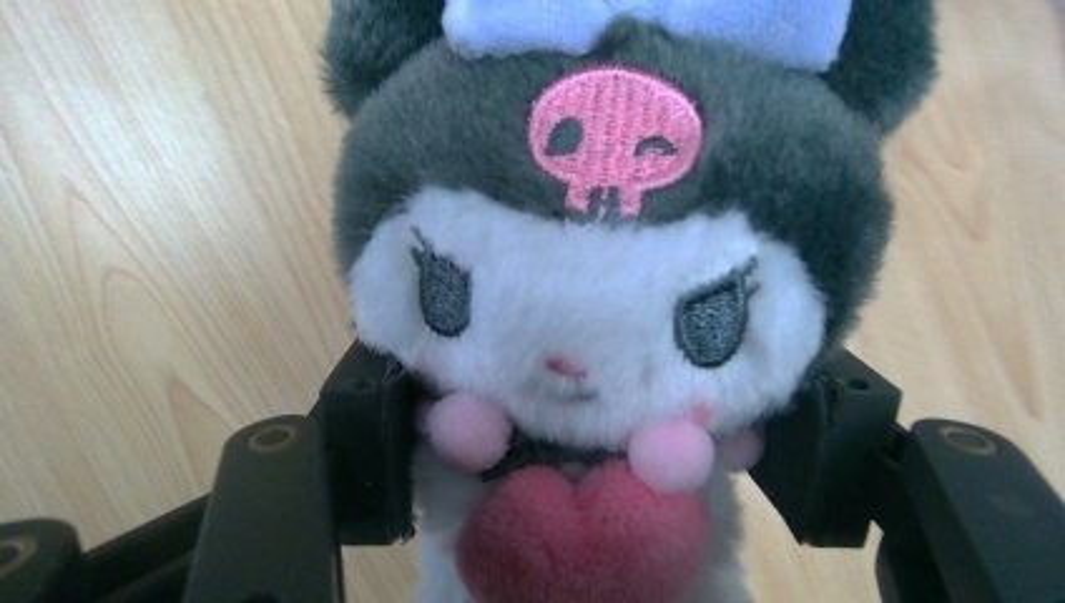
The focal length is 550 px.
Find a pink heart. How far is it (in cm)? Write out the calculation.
Location: (596, 538)
Edge pixels: (460, 532), (709, 532)
Size in the image = 709 - 460 = 249 px
True size ~ 3.2 cm
Distance from the camera = focal length * true size / size in the image = 550 * 3.2 / 249 = 7.1 cm
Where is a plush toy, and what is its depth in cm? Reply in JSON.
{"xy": [616, 209], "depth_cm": 6.4}
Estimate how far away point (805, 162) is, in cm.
6.3
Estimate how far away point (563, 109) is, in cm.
6.2
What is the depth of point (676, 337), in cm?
6.8
